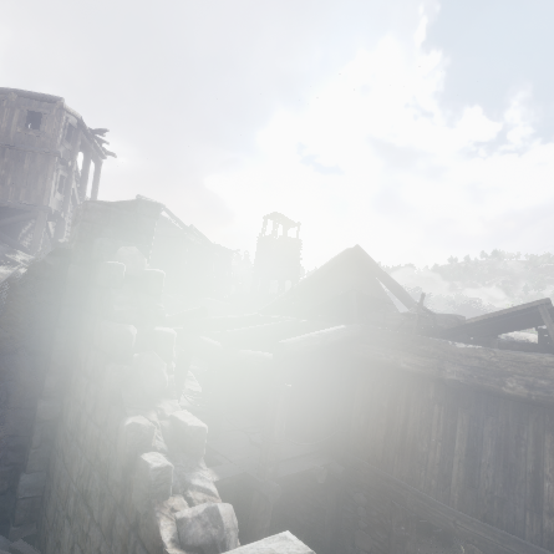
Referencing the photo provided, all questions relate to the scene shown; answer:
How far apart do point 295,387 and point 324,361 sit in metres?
1.26

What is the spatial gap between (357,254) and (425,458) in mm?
9482

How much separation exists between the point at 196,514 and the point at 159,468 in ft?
1.57

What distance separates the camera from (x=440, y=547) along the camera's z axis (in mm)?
10939

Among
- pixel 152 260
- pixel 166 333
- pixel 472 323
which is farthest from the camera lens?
pixel 152 260

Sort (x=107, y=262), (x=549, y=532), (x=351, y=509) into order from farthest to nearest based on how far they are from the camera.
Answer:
(x=351, y=509) > (x=549, y=532) > (x=107, y=262)

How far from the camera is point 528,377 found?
695cm

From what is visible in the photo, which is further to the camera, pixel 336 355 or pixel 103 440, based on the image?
pixel 336 355

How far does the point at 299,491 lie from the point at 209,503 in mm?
7854

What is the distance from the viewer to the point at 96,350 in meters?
5.55

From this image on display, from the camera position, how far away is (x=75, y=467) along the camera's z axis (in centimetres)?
537

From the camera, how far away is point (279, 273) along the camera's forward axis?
3873cm

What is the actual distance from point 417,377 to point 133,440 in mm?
6286

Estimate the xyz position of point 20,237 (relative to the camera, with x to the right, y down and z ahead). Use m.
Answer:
(-13.76, -2.19, 21.16)

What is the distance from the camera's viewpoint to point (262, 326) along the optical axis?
10.9m

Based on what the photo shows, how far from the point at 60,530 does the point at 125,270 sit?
340 cm

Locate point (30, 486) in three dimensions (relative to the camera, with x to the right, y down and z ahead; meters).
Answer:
(-3.71, 3.12, 6.26)

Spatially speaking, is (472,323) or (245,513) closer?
(472,323)

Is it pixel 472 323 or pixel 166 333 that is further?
pixel 472 323

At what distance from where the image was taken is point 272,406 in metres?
8.36

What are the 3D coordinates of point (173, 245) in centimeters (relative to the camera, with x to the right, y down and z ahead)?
(-909, -284, 3488)

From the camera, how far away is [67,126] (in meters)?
20.3

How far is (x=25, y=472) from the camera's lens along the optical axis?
627cm
